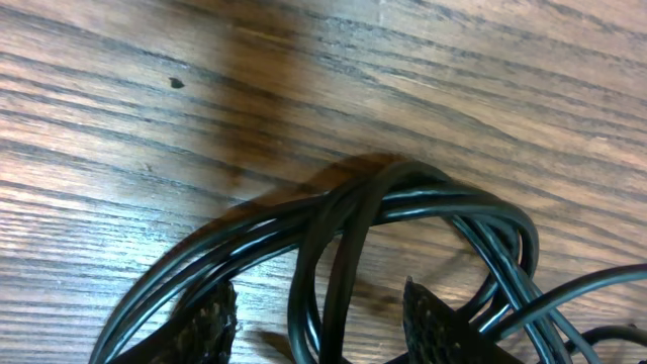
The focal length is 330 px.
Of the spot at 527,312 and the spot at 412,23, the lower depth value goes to the spot at 412,23.
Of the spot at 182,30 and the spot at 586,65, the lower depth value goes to the spot at 182,30.
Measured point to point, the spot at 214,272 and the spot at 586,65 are 5.0 inches apart.
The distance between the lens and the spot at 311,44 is 3.2 inches.
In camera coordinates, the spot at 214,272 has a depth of 3.8 inches.
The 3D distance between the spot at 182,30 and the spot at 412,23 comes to 2.2 inches.
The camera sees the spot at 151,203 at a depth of 3.6 inches.
